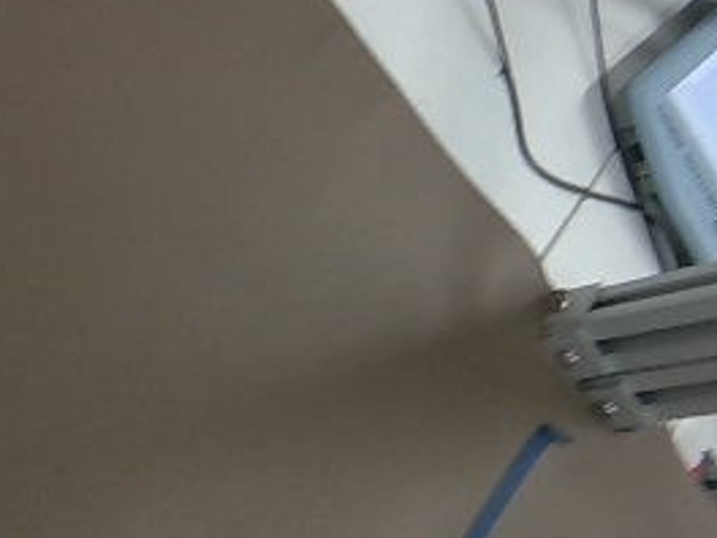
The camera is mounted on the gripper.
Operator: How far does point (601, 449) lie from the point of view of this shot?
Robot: 61.7 centimetres
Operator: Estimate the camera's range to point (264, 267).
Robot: 50.9 centimetres
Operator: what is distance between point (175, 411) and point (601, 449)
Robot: 23.8 centimetres
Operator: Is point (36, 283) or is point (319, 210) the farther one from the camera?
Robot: Point (319, 210)
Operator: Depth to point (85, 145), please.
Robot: 46.6 centimetres
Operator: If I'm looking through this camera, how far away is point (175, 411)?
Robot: 46.7 centimetres
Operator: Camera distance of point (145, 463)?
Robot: 45.4 centimetres
